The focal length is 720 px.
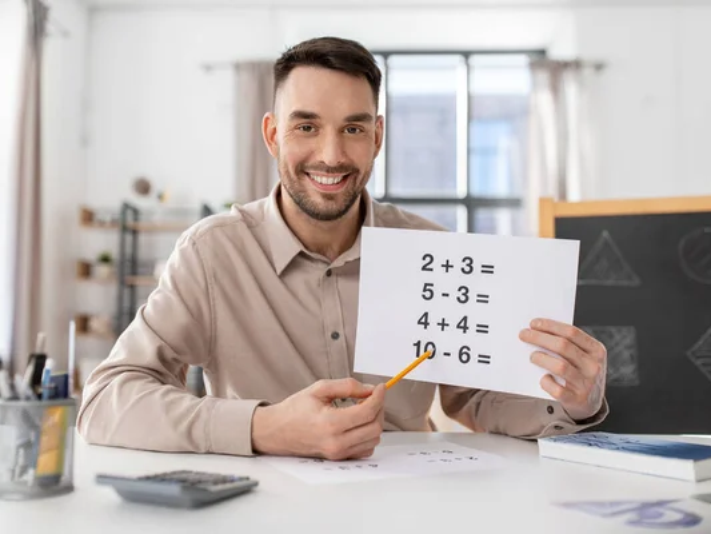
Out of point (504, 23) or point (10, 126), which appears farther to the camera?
point (504, 23)

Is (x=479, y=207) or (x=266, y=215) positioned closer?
(x=266, y=215)

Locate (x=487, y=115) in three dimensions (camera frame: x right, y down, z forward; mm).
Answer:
(1088, -1248, 5978)

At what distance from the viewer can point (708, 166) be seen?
18.1 ft

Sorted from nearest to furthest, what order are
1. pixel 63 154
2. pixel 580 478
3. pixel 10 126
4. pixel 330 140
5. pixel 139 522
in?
pixel 139 522
pixel 580 478
pixel 330 140
pixel 10 126
pixel 63 154

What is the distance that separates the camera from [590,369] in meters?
1.05

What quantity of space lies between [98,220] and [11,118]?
1.12m

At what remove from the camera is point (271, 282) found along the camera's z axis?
4.69 ft

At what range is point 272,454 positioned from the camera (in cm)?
101

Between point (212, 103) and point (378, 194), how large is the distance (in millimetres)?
1490

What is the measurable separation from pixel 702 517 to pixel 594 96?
5388 mm

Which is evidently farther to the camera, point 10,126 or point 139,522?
point 10,126

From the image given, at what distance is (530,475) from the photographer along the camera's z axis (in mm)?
905

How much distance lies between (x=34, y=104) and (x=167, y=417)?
4.07 metres

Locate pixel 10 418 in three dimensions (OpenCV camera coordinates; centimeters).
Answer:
(-35, 15, 72)

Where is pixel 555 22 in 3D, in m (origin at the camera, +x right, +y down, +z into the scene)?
(1.57, -1.92, 5.68)

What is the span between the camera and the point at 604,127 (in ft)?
18.4

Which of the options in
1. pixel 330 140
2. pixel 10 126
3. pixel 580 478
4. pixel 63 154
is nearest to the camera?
pixel 580 478

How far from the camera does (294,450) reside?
0.98 metres

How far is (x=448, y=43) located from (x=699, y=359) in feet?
14.6

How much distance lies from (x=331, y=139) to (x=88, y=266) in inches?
174

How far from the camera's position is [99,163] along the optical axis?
5.57 metres

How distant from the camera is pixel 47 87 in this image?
16.3 feet
